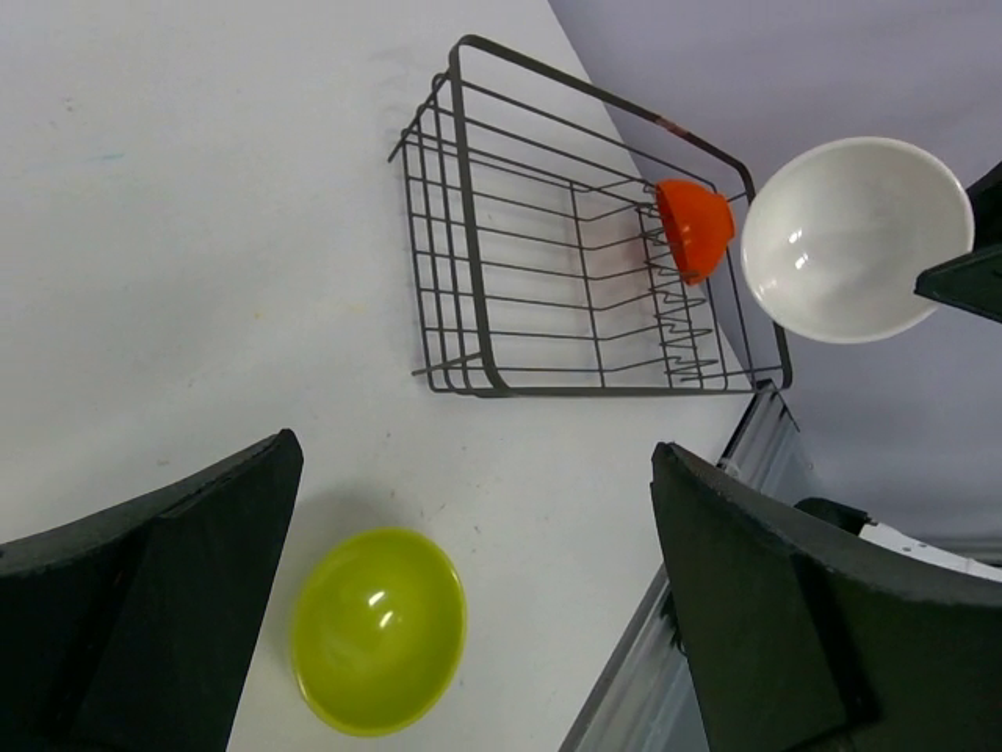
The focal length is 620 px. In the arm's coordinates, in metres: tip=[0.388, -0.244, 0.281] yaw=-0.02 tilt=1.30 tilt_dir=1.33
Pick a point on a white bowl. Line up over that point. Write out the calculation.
White bowl: pixel (865, 212)
Spot straight below the gripper: (195, 528)
Gap right in the picture ≈ 0.265 m
Gap up in the picture ≈ 0.180 m
Picture right, in the arm's axes = (cos(yaw), sin(yaw)) = (cos(-0.02), sin(-0.02)) = (1.000, -0.020)
Picture up, in the arm's axes = (-sin(yaw), cos(yaw)) = (0.020, 1.000)
Move = gap right · picture right + gap up · picture up = 0.265 · (1.000, -0.020) + 0.180 · (0.020, 1.000) = (0.269, 0.175) m
Goal = tip + move = (0.388, -0.244) + (0.269, 0.175) = (0.657, -0.069) m
Length of the move = √(0.269² + 0.175²) = 0.321 m
Lined up already (within 0.02 m)? 0.321 ≥ 0.02, so no
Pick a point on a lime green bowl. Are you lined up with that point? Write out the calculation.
Lime green bowl: pixel (381, 610)
Spot straight below the gripper: (195, 528)
Gap right in the picture ≈ 0.116 m
Gap up in the picture ≈ -0.043 m
Picture right, in the arm's axes = (cos(yaw), sin(yaw)) = (cos(-0.02), sin(-0.02)) = (1.000, -0.020)
Picture up, in the arm's axes = (-sin(yaw), cos(yaw)) = (0.020, 1.000)
Move = gap right · picture right + gap up · picture up = 0.116 · (1.000, -0.020) + (-0.043) · (0.020, 1.000) = (0.115, -0.045) m
Goal = tip + move = (0.388, -0.244) + (0.115, -0.045) = (0.503, -0.289) m
Length of the move = √(0.115² + (-0.045)²) = 0.123 m
Lined up (within 0.02 m)? 0.123 ≥ 0.02, so no
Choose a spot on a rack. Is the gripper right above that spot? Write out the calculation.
Rack: pixel (555, 293)
Spot straight below the gripper: (195, 528)
Gap right in the picture ≈ 0.274 m
Gap up in the picture ≈ 0.236 m
Picture right, in the arm's axes = (cos(yaw), sin(yaw)) = (cos(-0.02), sin(-0.02)) = (1.000, -0.020)
Picture up, in the arm's axes = (-sin(yaw), cos(yaw)) = (0.020, 1.000)
Move = gap right · picture right + gap up · picture up = 0.274 · (1.000, -0.020) + 0.236 · (0.020, 1.000) = (0.279, 0.231) m
Goal = tip + move = (0.388, -0.244) + (0.279, 0.231) = (0.667, -0.013) m
Length of the move = √(0.279² + 0.231²) = 0.362 m
Lined up (within 0.02 m)? 0.362 ≥ 0.02, so no
